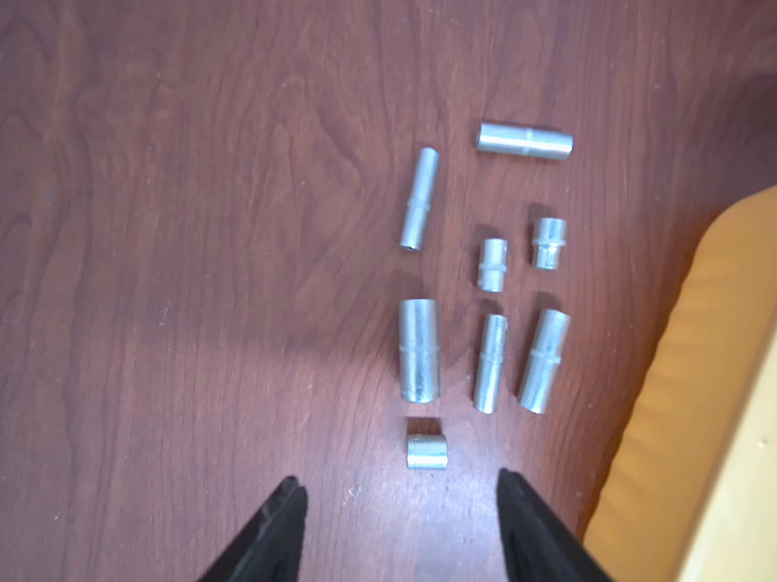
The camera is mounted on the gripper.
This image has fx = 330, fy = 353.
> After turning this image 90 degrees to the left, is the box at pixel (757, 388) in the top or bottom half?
Top.
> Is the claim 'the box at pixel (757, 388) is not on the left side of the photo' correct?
Yes.
